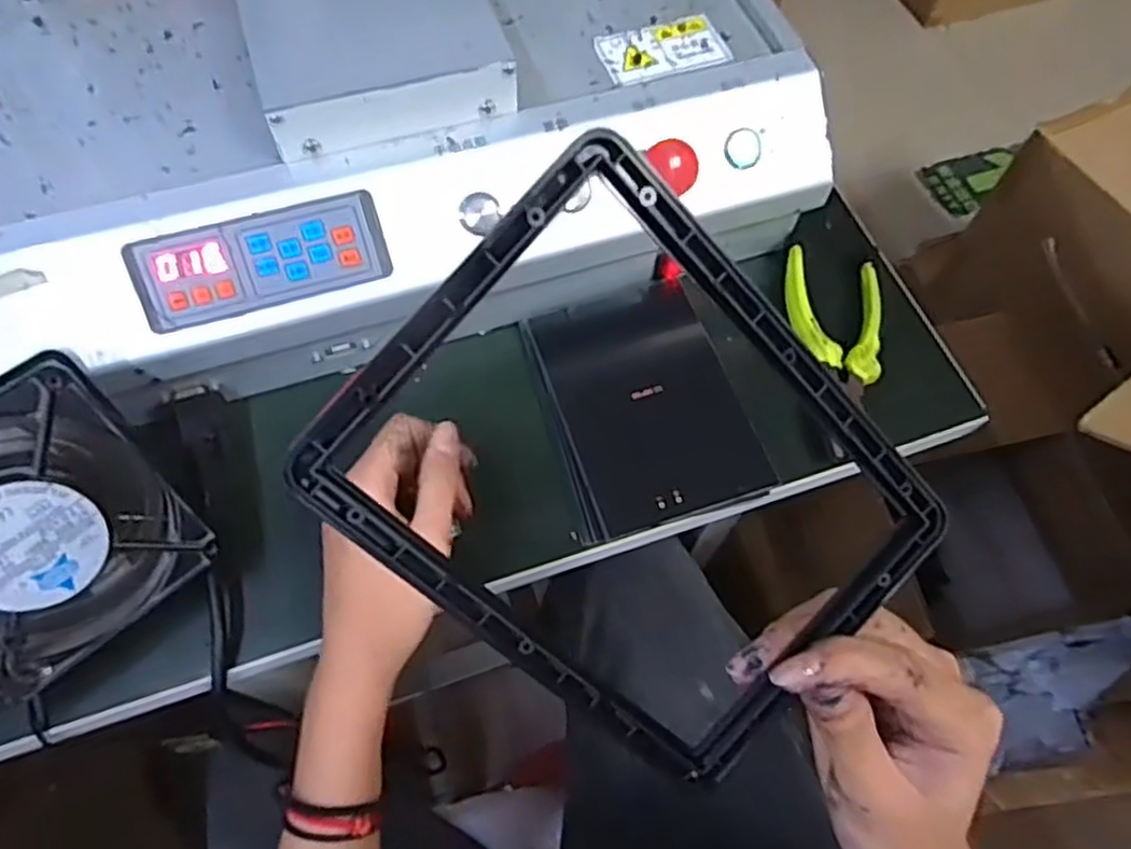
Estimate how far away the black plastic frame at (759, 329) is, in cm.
20.8
